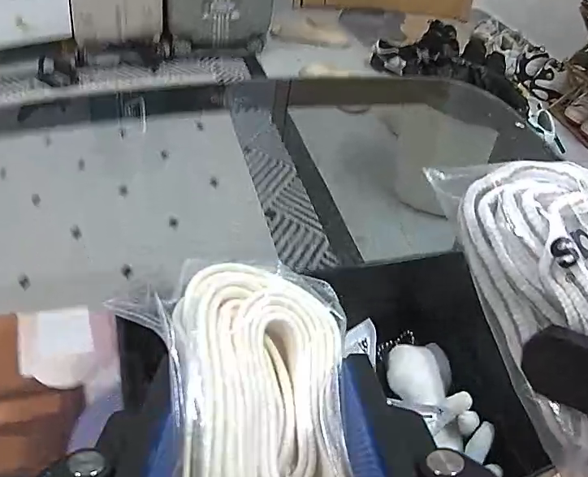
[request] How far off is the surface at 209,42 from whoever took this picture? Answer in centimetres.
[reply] approximately 149.7 centimetres
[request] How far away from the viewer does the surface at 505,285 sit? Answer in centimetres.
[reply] approximately 11.9 centimetres
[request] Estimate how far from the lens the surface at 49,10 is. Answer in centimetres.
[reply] approximately 129.2 centimetres
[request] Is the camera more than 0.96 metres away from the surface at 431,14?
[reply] yes
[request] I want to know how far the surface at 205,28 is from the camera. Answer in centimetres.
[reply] approximately 146.1 centimetres
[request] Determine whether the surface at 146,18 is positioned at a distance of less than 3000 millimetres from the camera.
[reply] yes
